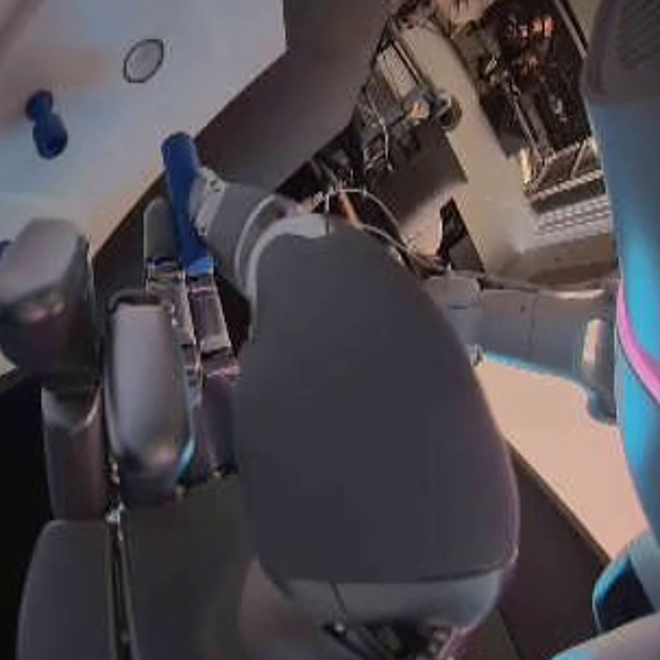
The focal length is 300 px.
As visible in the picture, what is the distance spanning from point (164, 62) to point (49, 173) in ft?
0.249

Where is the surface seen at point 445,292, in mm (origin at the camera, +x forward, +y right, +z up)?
(473, 192, 46)

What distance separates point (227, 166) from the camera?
29.8 cm

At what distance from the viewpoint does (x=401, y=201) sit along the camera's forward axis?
1437 millimetres

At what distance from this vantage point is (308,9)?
6.35 inches

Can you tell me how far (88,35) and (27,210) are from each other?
0.090 m

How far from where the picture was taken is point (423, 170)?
139.7 centimetres

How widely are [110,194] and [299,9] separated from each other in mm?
171

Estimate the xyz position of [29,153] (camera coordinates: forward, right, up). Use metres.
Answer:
(0.072, -0.128, 0.061)

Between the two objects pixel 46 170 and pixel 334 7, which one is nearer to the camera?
pixel 46 170

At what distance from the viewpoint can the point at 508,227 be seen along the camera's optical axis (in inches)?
109.08

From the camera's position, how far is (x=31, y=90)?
2.10 inches

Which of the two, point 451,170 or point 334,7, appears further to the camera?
point 451,170

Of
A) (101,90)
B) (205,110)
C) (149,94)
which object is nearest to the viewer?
(101,90)

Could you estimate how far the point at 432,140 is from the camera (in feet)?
4.466

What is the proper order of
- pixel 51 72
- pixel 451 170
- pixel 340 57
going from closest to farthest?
pixel 51 72, pixel 340 57, pixel 451 170

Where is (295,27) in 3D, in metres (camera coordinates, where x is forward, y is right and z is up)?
(0.169, -0.017, 0.177)

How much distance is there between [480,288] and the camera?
0.451 metres

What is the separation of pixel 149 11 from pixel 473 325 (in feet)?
1.607

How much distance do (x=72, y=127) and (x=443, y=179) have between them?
1.585 m

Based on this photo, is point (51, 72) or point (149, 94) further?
point (149, 94)

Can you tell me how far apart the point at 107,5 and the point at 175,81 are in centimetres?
6.8

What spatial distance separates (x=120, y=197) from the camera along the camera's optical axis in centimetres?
17.0
